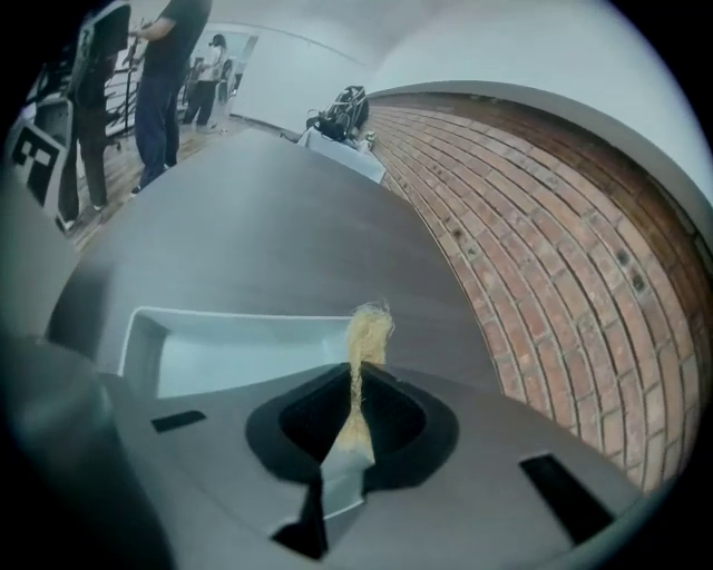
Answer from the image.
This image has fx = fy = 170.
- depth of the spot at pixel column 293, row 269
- 21.0 cm.
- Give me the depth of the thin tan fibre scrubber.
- 12.0 cm.
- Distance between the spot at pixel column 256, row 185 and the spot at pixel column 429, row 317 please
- 41.6 cm.
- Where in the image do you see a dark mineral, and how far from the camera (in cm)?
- Can't see any dark mineral.
